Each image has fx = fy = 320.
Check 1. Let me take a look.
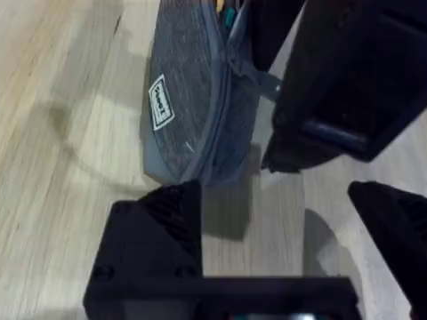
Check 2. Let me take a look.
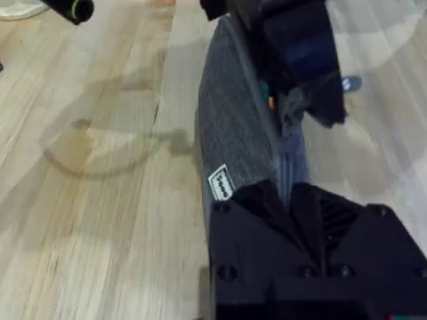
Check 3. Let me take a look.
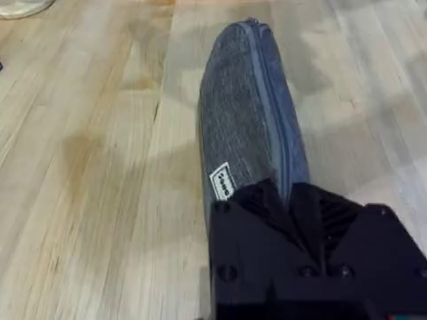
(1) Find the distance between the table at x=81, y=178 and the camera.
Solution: Somewhere near 11.5 inches.
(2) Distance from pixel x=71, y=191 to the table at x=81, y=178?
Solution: Just about 0.6 inches.
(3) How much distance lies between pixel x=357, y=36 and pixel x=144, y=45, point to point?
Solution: It comes to 10.8 inches.
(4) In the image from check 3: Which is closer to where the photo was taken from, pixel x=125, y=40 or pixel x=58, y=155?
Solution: Pixel x=58, y=155 is the nearer one.
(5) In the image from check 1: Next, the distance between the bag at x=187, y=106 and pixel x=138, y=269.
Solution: It comes to 4.3 inches.
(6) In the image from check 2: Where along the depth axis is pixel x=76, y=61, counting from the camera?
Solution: I'd estimate 15.5 inches.
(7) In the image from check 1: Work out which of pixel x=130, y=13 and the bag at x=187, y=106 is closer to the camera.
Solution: The bag at x=187, y=106 is closest.
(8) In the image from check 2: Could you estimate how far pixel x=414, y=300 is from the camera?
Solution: It's 4.0 inches away.
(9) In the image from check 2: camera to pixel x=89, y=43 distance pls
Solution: Approximately 16.4 inches.
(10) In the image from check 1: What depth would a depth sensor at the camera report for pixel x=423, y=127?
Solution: About 13.1 inches from the camera.
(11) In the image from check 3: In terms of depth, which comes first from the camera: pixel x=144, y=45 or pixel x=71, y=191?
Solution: Pixel x=71, y=191, it seems.
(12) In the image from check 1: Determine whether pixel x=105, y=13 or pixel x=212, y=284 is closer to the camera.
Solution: Pixel x=212, y=284 sits closer.
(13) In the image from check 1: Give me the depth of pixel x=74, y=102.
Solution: It's roughly 10.5 inches from the lens.
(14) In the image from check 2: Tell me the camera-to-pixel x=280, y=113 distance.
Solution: Approximately 7.6 inches.
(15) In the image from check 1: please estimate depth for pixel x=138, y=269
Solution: 5.3 inches or so.
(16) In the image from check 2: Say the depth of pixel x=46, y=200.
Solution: Estimated at 11.0 inches.
